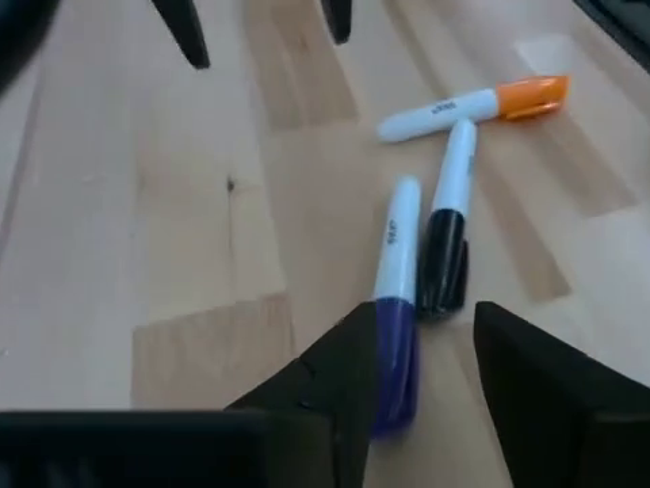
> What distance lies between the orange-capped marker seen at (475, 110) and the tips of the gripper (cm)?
10.4cm.
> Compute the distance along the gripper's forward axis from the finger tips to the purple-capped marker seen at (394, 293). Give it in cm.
1.7cm.
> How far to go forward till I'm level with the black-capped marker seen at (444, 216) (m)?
0.041m.
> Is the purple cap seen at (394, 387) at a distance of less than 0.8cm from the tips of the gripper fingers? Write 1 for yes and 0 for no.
0
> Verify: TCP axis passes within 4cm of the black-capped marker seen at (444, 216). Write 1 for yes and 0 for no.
1
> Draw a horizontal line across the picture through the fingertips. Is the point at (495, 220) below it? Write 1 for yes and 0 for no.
0.
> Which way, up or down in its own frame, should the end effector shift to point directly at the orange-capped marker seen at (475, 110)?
Up.
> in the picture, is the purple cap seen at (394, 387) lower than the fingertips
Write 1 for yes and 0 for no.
1.
